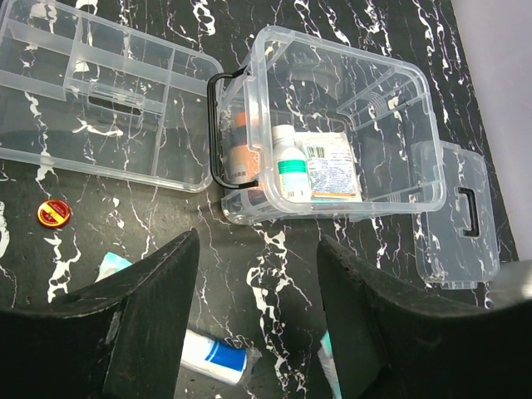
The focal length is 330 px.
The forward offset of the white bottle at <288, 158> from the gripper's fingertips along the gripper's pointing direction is 18.6 centimetres.
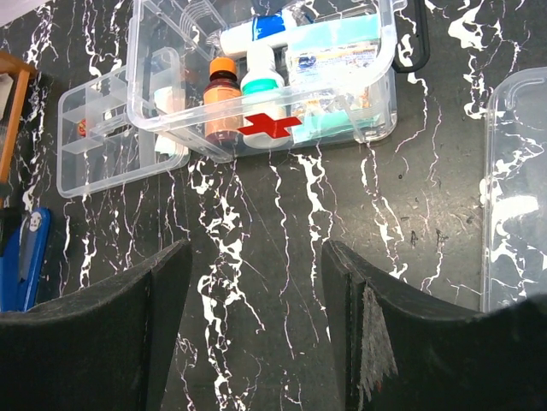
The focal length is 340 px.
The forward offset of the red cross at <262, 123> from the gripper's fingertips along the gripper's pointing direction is 15.8 centimetres.
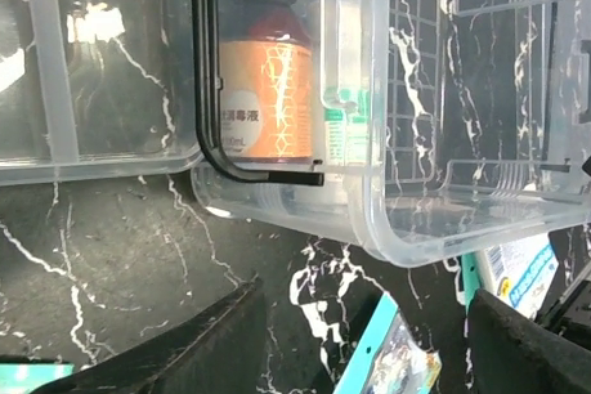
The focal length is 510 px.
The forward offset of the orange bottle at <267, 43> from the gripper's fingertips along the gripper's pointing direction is 11.4 centimetres.
